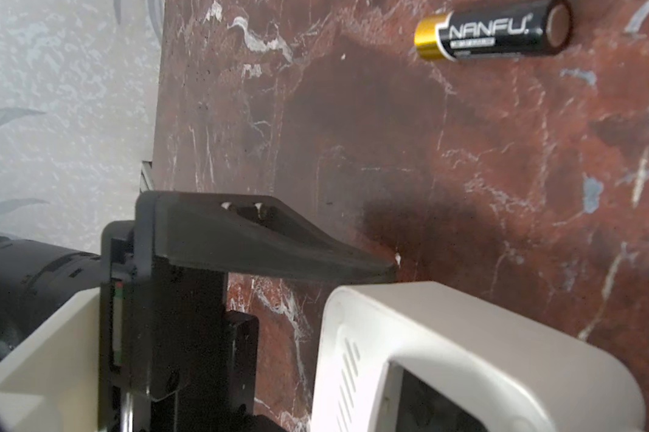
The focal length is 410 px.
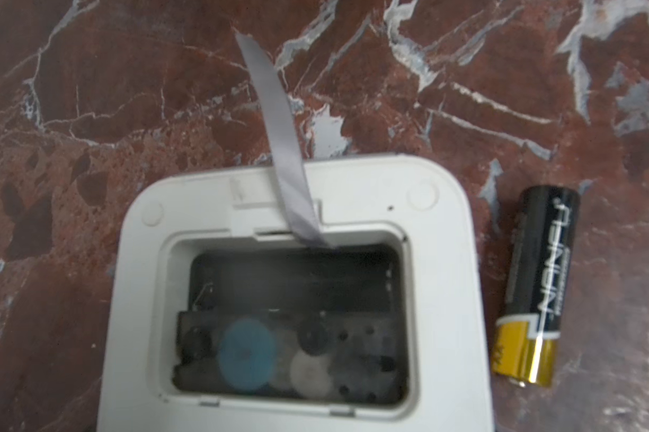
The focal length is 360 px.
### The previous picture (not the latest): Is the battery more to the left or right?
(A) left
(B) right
B

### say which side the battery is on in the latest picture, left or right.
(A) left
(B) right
B

